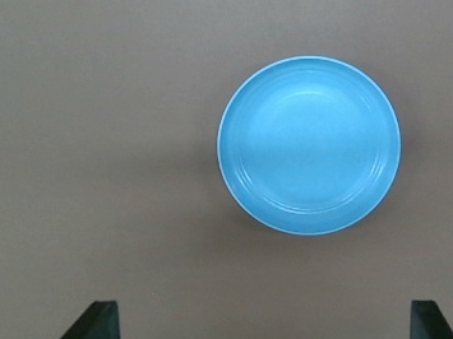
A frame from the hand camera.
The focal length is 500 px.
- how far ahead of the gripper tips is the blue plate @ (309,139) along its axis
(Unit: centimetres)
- About 39.1 cm.
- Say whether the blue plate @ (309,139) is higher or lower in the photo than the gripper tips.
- The blue plate @ (309,139) is higher in the photo.
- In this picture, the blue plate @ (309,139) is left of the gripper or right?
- For the blue plate @ (309,139), it's right.
